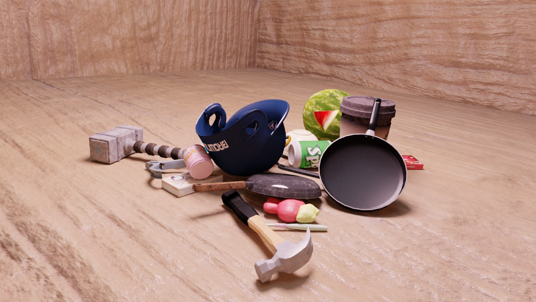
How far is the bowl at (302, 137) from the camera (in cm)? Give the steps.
Edge pixels: (282, 154), (315, 136)
True size parallel to the image plane ≈ 13.1 cm
Apparent size = √((315 − 282)² + (154 − 136)²) = 38 px
Focal length ≈ 380 px
Distance from the camera = focal length × true size ÷ apparent size = 380 × 13.1 ÷ 38 = 131.0 cm
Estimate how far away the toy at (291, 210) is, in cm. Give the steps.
Edge pixels: (263, 208), (318, 213)
True size parallel to the image plane ≈ 13.1 cm
Apparent size = √((318 − 263)² + (213 − 208)²) = 55 px
Distance from the camera = focal length × true size ÷ apparent size = 380 × 13.1 ÷ 55 = 90.5 cm
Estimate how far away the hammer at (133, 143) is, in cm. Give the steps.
Edge pixels: (90, 155), (184, 149)
True size parallel to the image plane ≈ 29.3 cm
Apparent size = √((184 − 90)² + (155 − 149)²) = 94 px
Distance from the camera = focal length × true size ÷ apparent size = 380 × 29.3 ÷ 94 = 118.4 cm
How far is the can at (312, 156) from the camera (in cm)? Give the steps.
Edge pixels: (288, 145), (329, 145)
True size parallel to the image plane ≈ 13.1 cm
Apparent size = 329 − 288 = 41 px
Distance from the camera = focal length × true size ÷ apparent size = 380 × 13.1 ÷ 41 = 121.4 cm
